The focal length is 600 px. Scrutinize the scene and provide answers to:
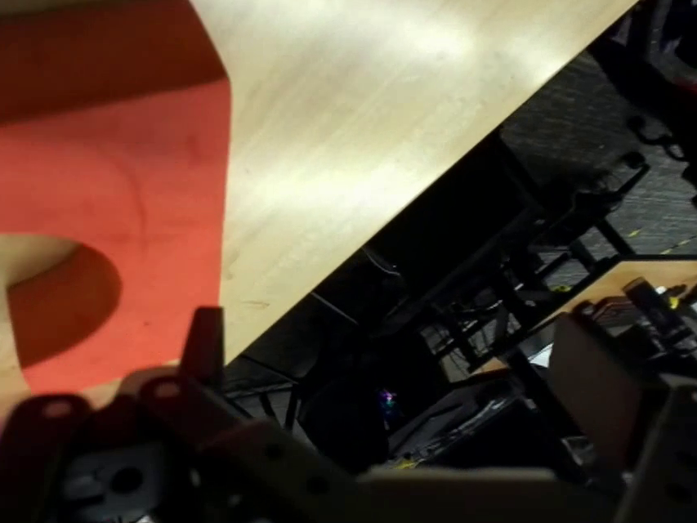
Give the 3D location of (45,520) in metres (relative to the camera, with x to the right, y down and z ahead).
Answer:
(-0.041, 0.035, 0.076)

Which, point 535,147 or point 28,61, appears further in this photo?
point 535,147

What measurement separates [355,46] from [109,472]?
0.153m

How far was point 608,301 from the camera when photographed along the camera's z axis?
7.754 ft

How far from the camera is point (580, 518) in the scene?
0.296 feet

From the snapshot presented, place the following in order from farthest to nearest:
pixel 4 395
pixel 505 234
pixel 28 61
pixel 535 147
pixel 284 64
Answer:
pixel 535 147 → pixel 505 234 → pixel 4 395 → pixel 284 64 → pixel 28 61

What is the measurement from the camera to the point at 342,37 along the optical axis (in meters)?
0.196

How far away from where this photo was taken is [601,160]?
303.9 cm

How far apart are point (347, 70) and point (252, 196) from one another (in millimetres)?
64

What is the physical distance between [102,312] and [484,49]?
0.172 metres

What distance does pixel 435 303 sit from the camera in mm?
2529

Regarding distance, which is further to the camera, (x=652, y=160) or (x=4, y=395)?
(x=652, y=160)

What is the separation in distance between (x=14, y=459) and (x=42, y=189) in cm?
7.3

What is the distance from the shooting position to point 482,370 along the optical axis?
2855mm

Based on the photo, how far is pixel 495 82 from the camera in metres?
0.256

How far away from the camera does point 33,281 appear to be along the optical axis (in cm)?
21.7

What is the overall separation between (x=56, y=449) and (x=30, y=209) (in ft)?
0.244

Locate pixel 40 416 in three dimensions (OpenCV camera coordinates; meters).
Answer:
(-0.052, 0.026, 0.096)

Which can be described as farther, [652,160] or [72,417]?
[652,160]

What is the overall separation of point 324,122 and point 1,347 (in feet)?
0.551

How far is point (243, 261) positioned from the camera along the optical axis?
0.278 metres

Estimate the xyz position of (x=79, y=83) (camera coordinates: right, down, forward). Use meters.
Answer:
(-0.060, -0.040, 0.128)

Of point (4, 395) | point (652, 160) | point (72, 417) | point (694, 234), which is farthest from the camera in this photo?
point (694, 234)
